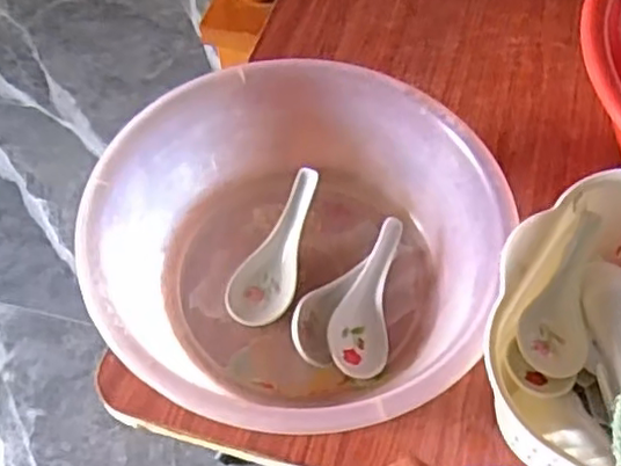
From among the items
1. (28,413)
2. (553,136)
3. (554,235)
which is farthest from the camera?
(28,413)

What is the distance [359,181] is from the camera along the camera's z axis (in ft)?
1.992

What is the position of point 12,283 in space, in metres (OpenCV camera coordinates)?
(-0.447, 0.076, 1.143)

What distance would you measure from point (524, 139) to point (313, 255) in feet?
0.722

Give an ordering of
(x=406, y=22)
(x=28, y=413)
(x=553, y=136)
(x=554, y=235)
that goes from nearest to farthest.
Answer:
(x=554, y=235) < (x=553, y=136) < (x=406, y=22) < (x=28, y=413)

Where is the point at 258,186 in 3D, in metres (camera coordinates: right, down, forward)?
(-0.041, -0.038, 0.605)

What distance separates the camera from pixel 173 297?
549 mm

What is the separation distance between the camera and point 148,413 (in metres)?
0.507

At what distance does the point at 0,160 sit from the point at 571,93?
93.9cm

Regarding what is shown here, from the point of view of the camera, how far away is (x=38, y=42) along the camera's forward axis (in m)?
1.390

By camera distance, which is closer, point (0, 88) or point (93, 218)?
point (93, 218)

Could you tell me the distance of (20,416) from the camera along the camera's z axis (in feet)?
3.310

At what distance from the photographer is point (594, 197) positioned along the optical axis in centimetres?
50.1

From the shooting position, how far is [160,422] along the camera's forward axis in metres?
0.505

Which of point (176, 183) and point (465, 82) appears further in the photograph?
point (465, 82)

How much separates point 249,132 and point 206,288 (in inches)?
5.09

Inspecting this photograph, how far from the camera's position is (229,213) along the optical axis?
23.33 inches

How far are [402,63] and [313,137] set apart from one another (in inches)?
5.69

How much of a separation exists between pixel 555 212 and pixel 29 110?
1.074 meters

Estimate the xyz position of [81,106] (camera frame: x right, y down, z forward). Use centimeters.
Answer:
(-39.5, -21.9, 131.1)

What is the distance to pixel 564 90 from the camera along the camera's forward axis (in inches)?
26.77

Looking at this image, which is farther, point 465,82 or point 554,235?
point 465,82

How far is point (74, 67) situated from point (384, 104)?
0.936m
